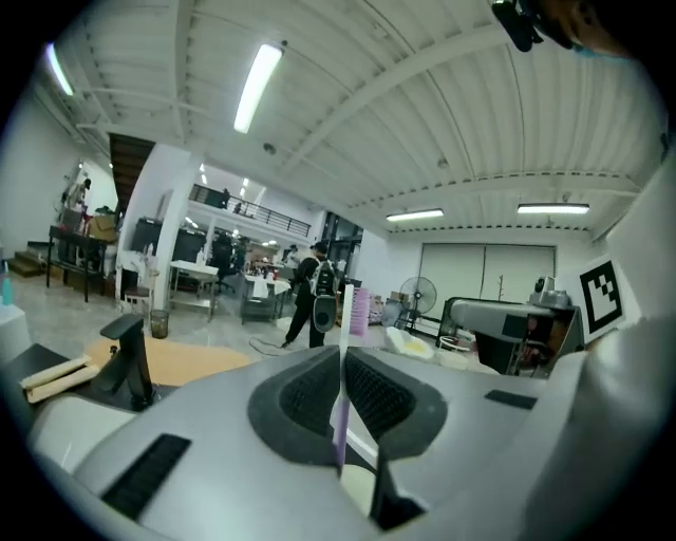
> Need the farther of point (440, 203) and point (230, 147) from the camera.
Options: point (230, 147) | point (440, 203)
point (440, 203)
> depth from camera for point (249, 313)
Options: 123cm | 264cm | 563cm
264cm
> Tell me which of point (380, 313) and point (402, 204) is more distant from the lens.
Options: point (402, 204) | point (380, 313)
point (380, 313)
